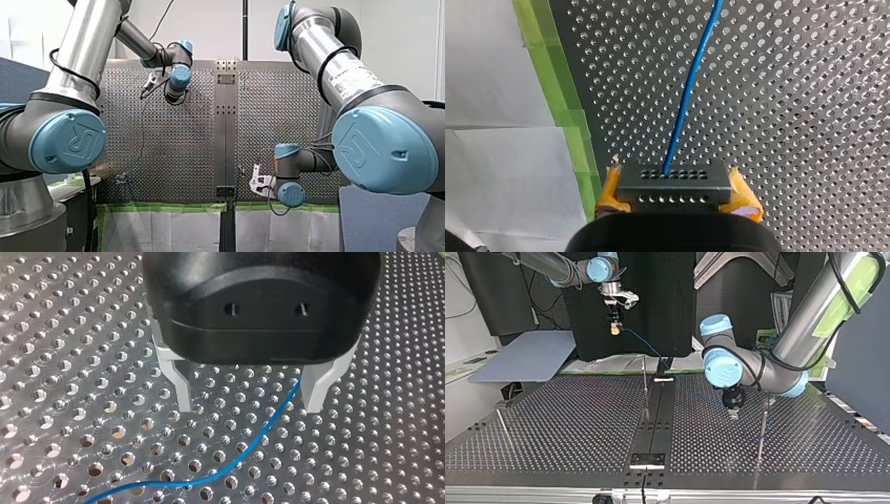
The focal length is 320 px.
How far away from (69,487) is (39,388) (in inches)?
2.81

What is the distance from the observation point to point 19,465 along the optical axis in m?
0.186

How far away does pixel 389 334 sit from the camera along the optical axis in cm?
38.6

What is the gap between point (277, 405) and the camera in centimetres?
27.2

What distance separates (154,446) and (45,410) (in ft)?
0.242

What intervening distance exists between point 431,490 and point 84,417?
291mm

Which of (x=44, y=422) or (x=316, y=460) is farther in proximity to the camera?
(x=316, y=460)

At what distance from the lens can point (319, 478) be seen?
0.249 meters

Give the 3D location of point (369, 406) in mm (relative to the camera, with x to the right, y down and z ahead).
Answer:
(138, 18, 308)

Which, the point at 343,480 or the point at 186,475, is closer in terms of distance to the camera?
the point at 186,475

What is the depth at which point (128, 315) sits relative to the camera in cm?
27.3

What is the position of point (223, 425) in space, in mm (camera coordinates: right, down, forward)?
(-2, 29, 245)

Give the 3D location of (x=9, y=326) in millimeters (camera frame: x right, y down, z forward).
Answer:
(-156, -45, 230)

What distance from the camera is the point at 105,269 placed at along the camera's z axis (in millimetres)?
289

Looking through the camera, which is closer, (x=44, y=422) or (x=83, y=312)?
(x=44, y=422)

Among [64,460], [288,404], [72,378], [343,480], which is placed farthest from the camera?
[288,404]

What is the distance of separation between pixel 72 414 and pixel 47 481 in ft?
0.148

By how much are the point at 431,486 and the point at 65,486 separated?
0.293m

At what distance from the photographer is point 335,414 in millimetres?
290

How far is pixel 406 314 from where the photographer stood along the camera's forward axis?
0.426 metres

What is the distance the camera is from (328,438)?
0.275 m

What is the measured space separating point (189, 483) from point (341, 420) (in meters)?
0.154

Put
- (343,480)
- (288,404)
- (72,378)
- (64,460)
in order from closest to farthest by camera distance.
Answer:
(64,460) → (72,378) → (343,480) → (288,404)
